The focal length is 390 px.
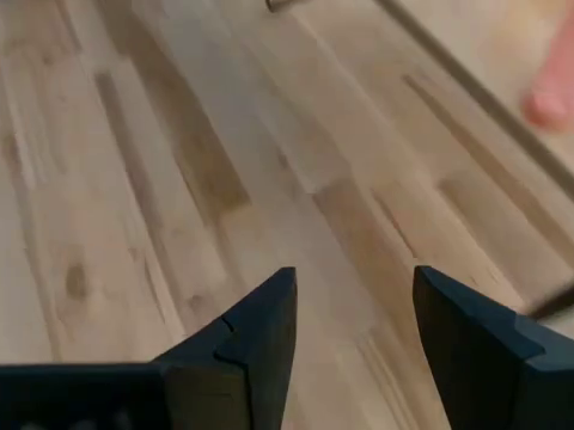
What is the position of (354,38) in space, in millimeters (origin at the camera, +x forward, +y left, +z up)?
(392, -70, 181)

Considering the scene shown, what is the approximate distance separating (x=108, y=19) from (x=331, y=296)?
417mm

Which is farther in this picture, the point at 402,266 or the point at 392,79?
the point at 392,79

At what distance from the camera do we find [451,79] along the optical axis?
350 millimetres

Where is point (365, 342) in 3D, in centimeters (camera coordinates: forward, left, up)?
(26.6, -5.5, -8.9)

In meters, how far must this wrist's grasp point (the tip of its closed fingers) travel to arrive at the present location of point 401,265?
0.189

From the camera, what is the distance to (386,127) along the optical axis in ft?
1.113

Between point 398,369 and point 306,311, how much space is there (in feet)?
0.246

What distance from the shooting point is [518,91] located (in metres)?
0.333

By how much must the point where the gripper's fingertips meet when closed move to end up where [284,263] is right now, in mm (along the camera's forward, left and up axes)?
(194, 23, -19)

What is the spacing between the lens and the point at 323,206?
0.316 meters

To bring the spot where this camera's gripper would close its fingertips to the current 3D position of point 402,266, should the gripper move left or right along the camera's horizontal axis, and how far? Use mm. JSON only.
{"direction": "right", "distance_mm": 65}

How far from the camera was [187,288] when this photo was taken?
1.003ft

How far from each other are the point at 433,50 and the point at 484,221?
0.186m

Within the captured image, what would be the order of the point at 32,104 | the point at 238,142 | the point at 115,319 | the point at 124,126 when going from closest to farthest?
the point at 115,319
the point at 238,142
the point at 124,126
the point at 32,104

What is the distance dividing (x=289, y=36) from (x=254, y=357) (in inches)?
15.95

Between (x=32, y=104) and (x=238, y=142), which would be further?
(x=32, y=104)

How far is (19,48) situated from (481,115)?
507 mm

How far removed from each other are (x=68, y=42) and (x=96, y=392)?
0.526 m

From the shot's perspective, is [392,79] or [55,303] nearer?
[55,303]

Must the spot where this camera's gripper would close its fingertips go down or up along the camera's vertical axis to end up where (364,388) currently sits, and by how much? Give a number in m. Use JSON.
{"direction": "down", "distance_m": 0.097}

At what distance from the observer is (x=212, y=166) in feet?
1.155

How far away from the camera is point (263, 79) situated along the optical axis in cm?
38.7

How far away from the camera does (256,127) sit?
36.3cm

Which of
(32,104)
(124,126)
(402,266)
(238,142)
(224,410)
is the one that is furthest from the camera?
(32,104)

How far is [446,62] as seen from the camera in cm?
36.0

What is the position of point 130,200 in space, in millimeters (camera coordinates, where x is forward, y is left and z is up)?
(351, 134, 13)
